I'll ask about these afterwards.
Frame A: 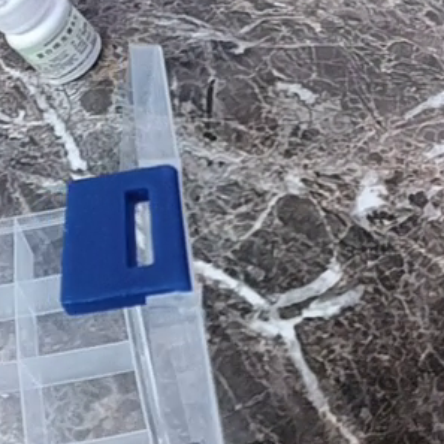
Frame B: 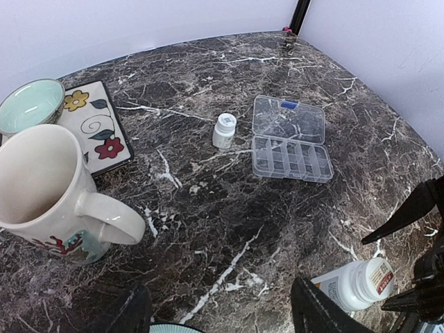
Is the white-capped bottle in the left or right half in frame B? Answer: Right
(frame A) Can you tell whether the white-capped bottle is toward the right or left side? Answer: Left
